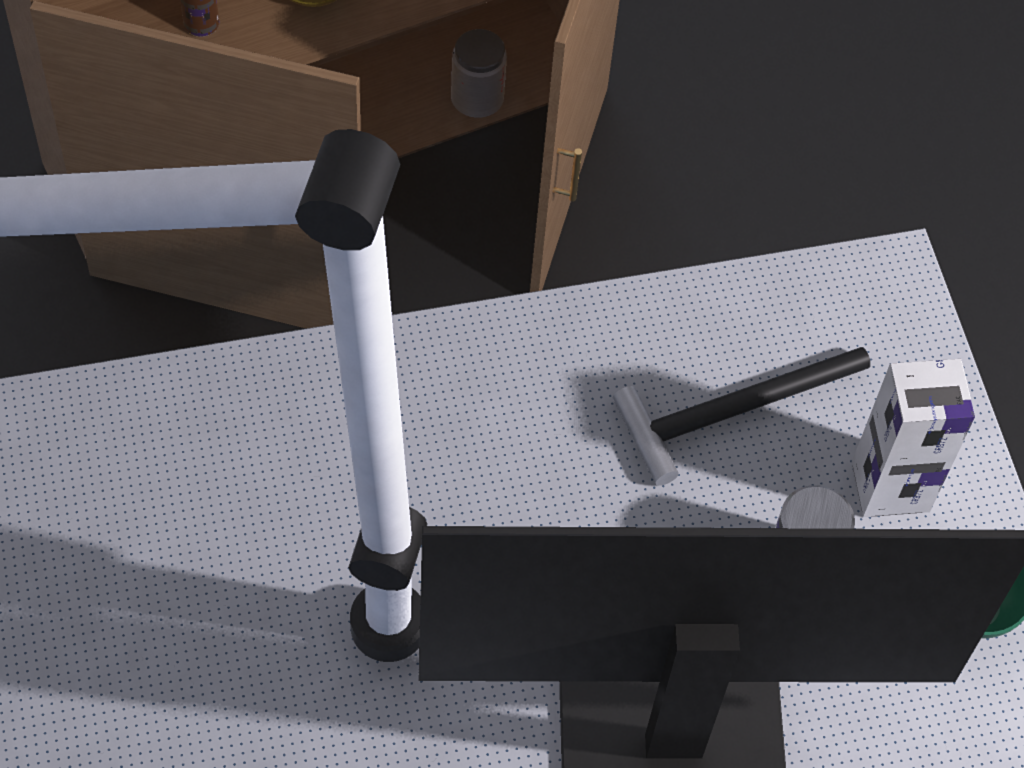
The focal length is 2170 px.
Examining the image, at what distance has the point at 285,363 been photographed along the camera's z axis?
7.666 feet

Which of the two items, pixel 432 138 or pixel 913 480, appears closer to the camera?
pixel 913 480

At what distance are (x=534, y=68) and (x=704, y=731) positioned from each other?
1.782 metres

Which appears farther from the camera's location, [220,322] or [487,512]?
[220,322]

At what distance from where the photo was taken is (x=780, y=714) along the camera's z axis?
2152mm

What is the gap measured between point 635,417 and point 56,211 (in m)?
0.849

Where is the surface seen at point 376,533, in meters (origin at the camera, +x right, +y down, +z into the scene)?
(-0.122, 0.135, 1.954)

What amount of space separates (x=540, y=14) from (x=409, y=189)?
1.380 ft

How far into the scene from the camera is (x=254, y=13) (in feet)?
10.636

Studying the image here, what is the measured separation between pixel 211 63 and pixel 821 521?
3.668ft

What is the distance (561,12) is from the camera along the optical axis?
11.946 ft

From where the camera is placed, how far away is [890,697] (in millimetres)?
2177

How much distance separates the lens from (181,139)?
2993 mm

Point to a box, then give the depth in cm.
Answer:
(912, 437), 212.7 cm

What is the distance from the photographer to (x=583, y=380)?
7.688ft

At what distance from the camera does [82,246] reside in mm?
3377

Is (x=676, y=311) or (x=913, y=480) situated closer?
(x=913, y=480)

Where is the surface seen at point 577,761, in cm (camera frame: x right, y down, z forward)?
(6.4, 36.8, 211.7)
